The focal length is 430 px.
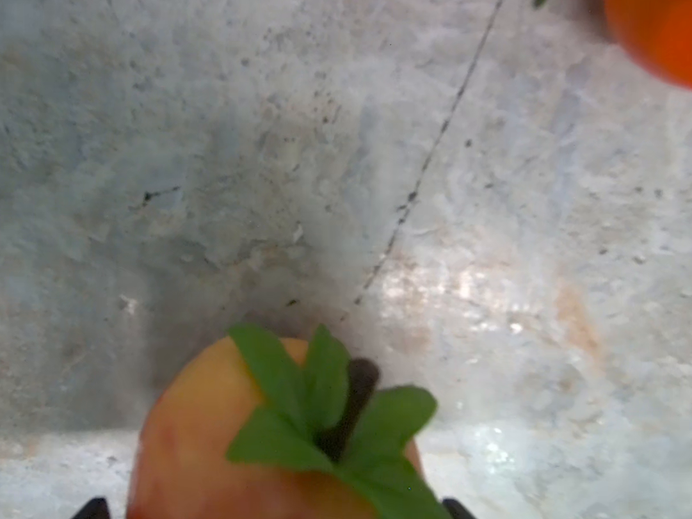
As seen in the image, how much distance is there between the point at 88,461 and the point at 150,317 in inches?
1.85

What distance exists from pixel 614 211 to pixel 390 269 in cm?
5.2

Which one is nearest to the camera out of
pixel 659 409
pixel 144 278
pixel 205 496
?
pixel 205 496

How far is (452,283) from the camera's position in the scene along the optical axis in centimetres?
11.0

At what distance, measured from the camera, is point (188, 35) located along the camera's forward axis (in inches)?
3.19

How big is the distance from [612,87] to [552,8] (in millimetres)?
21

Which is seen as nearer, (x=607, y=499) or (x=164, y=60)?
(x=164, y=60)

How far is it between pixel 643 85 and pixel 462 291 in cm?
5.3

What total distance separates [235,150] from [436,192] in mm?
45

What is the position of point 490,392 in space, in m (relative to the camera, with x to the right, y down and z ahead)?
(0.037, 0.034, 0.123)

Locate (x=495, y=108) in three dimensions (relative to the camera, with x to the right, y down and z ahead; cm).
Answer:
(3.0, -2.9, 9.8)

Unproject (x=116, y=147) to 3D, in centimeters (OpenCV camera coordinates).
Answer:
(-4.9, -2.2, 8.4)

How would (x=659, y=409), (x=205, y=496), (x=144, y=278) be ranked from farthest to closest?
(x=659, y=409) > (x=144, y=278) > (x=205, y=496)

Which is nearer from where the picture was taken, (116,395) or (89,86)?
(89,86)

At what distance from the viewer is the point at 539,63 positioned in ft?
0.32

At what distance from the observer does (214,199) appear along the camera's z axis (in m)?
0.09

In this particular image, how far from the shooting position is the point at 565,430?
5.19 inches

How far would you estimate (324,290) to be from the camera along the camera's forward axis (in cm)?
10.4

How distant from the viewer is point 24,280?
3.50 inches

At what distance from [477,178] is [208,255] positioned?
0.06m

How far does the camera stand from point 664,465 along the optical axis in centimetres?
14.3

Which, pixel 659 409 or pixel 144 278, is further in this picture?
pixel 659 409

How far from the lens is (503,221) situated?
0.351 feet
